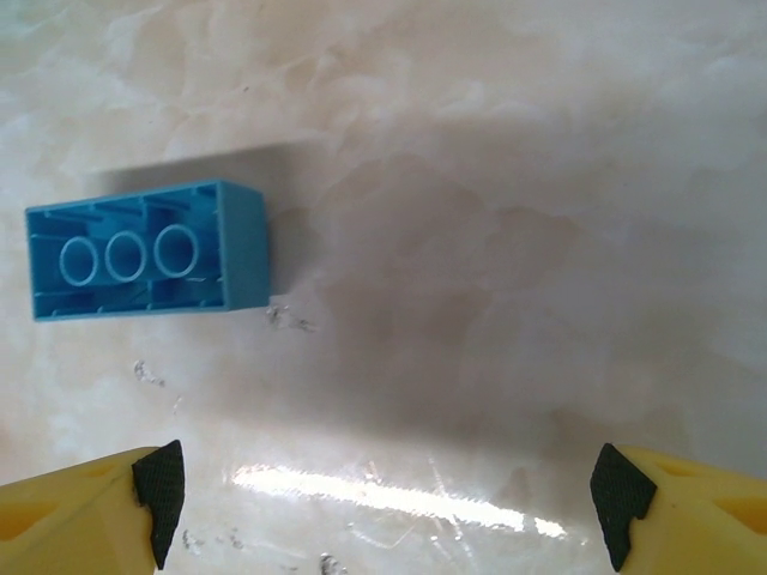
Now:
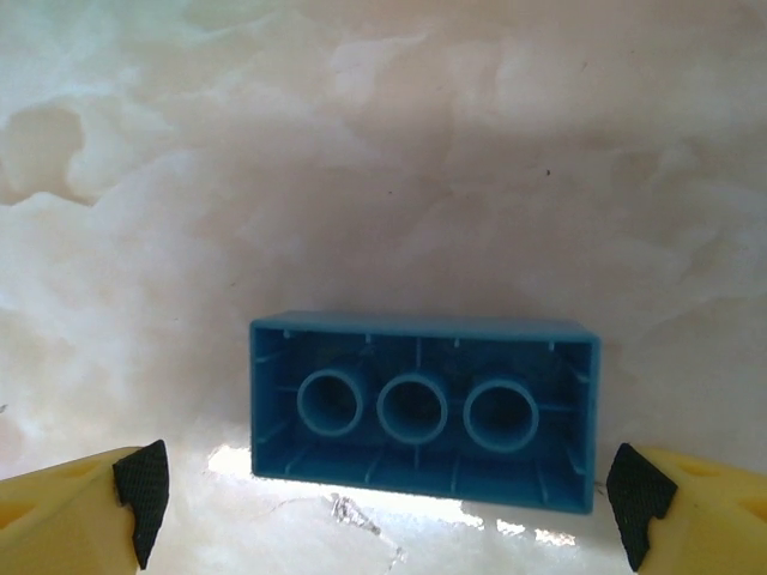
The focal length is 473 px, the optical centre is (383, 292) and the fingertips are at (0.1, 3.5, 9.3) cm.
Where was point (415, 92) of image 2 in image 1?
[159, 47]
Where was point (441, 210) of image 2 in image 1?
[183, 129]
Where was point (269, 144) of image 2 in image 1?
[74, 100]
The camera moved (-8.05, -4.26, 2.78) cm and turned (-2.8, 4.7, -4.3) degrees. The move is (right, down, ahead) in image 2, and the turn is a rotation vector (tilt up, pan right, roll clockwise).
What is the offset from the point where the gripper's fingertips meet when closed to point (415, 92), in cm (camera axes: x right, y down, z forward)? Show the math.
Match in image 1: (159, 47)
Lens distortion: small
Without the rotation = (159, 47) rotated by (2.8, -4.7, 4.3) degrees = (124, -14)
Shift in x = 124 - 415 = -291 px
Pixels from centre = 124 - 383 = -259 px
Depth = (focal length * move right - pixels from centre * move ahead) / shift = (473 * (-8.05) - (-259) * 2.78) / (-291) = (-3807.65 - (-720.02)) / (-291) = -3087.63 / (-291) = 10.6 cm
Right of the camera = (x - centre x) * depth / focal length = (415 - 383) * 10.6 / 473 = 0.7 cm
Down from the camera = (y - centre y) * depth / focal length = (92 - 292) * 10.6 / 473 = -4.5 cm
Offset = (right, down, depth) - fingertips = (0.7, -4.5, 10.6) - (0.1, 3.5, 9.3) = (0.6, -8.0, 1.3) cm
Between the fingers? no
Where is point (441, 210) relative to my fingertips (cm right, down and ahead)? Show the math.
Match in image 1: (183, 129)
Lens distortion: small
Without the rotation = (183, 129) rotated by (2.8, -4.7, 4.3) degrees = (146, 79)
Shift in x = 146 - 441 = -295 px
Pixels from centre = 146 - 383 = -237 px
Depth = (focal length * move right - pixels from centre * move ahead) / shift = (473 * (-8.05) - (-237) * 2.78) / (-295) = (-3807.65 - (-658.86)) / (-295) = -3148.79 / (-295) = 10.7 cm
Right of the camera = (x - centre x) * depth / focal length = (441 - 383) * 10.7 / 473 = 1.3 cm
Down from the camera = (y - centre y) * depth / focal length = (210 - 292) * 10.7 / 473 = -1.9 cm
Offset = (right, down, depth) - fingertips = (1.3, -1.9, 10.7) - (0.1, 3.5, 9.3) = (1.2, -5.4, 1.4) cm
Between the fingers? no
